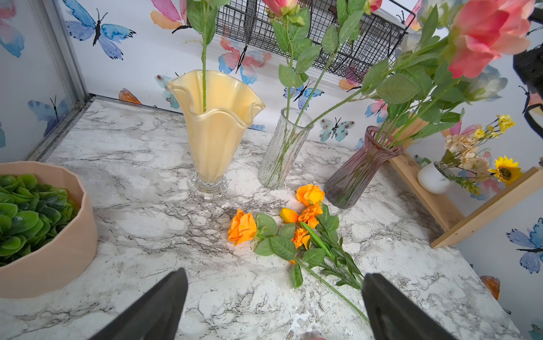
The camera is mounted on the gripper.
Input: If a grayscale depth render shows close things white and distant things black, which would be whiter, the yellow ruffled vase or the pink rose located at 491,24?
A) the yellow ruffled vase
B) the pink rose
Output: B)
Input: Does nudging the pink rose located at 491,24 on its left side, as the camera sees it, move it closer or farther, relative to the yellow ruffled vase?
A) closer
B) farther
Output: B)
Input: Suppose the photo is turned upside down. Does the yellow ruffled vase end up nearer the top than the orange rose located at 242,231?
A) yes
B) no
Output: B)
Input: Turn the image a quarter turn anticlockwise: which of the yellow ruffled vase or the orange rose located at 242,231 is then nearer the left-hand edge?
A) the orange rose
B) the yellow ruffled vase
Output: B)
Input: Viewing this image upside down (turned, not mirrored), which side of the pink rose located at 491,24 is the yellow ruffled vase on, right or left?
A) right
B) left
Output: A)
